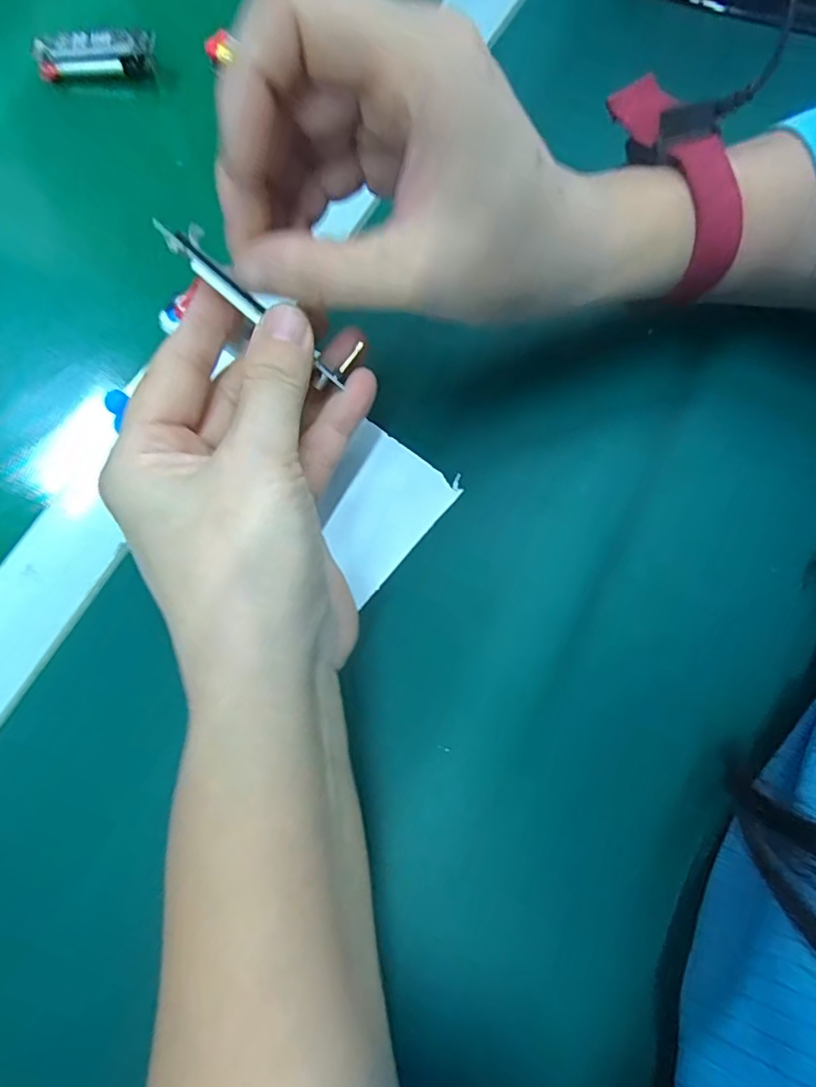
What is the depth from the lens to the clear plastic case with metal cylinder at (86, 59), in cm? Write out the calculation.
Edge pixels: (34, 58), (154, 53)
Physical size parallel to the image plane: about 6.6 cm
Apparent size = sqrt((154 - 34)^2 + (58 - 53)^2) = 120 px
Focal length: about 550 px
Distance = focal length * physical size / apparent size = 550 * 6.6 / 120 = 30.2 cm
